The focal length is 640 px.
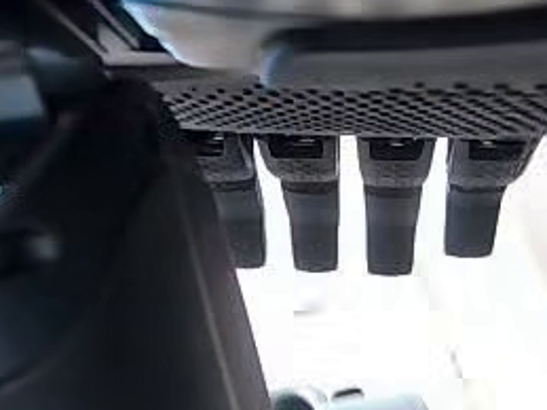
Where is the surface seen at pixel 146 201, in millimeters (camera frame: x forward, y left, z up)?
(61, 11, 0)

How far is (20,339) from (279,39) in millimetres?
32

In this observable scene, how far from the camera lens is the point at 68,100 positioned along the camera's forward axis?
2.37 inches

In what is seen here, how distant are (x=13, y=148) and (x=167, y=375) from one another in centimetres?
2.4

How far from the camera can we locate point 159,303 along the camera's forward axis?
0.060 m

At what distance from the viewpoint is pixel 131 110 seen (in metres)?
0.065

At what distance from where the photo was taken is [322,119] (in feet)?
0.283

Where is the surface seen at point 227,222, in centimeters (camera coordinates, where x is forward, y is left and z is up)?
(14.6, 1.0, -0.4)

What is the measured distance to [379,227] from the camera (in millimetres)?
155

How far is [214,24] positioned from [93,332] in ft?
0.089

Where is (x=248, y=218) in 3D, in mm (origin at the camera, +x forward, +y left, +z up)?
(148, 5, -3)

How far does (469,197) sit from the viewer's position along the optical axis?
141mm

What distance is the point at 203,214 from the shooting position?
2.75 inches

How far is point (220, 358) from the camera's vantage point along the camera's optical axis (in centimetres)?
6.8

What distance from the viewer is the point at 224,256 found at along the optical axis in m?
0.074
